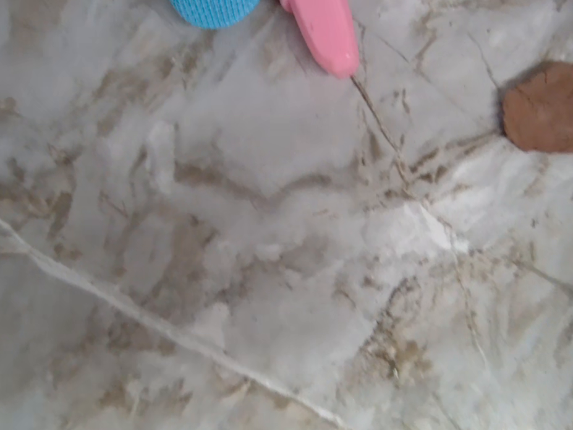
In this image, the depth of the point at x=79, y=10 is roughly 18.9 centimetres.
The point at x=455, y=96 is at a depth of 19.9 centimetres.
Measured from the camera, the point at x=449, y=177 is 19.4 centimetres away.
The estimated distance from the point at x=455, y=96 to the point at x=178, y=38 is 13.1 centimetres.
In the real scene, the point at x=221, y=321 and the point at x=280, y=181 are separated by 6.2 centimetres, point to point.
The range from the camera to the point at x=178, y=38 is 19.1 centimetres.
